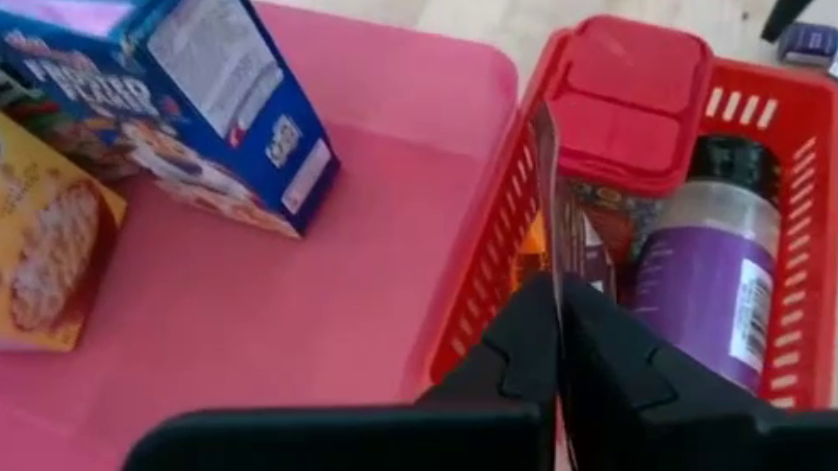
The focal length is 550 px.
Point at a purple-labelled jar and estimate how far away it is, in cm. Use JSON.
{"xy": [703, 291], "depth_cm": 17.6}
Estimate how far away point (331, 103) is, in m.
0.267
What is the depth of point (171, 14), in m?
0.155
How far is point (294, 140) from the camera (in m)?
0.221
